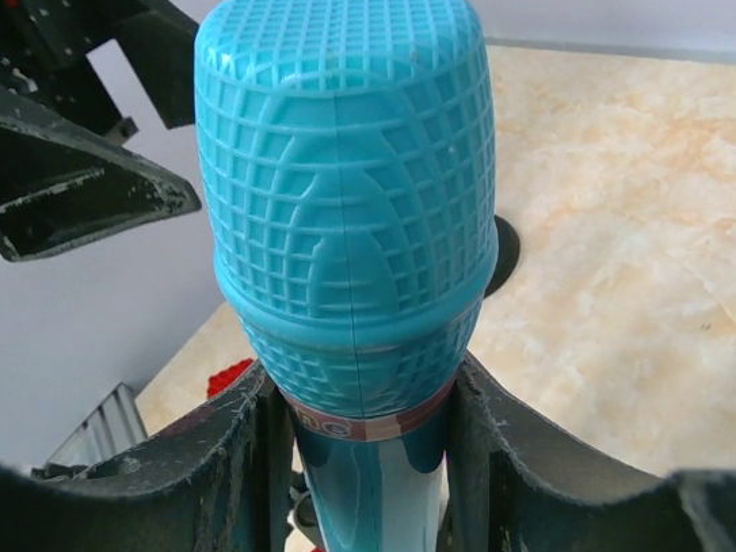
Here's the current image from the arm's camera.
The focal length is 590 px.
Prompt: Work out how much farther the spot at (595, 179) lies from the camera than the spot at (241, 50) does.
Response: ~19.7 in.

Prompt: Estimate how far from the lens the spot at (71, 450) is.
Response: ~32.2 in.

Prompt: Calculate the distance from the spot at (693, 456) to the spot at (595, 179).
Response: ~11.3 in.

